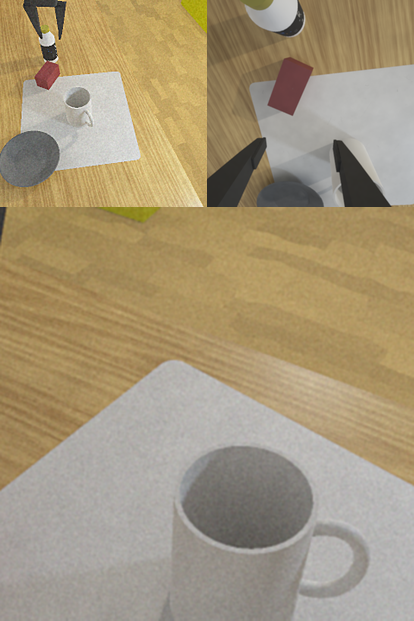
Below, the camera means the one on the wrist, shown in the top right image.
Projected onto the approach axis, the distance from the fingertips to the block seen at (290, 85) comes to 0.140 m.
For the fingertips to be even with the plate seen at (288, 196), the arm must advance 0.175 m.
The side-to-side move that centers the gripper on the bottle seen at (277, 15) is 0.027 m to the left.
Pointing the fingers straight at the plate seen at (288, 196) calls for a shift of 0.056 m to the left and 0.296 m down.
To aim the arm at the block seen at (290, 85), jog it 0.030 m to the left and 0.005 m up.
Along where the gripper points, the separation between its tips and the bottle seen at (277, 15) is 0.076 m.
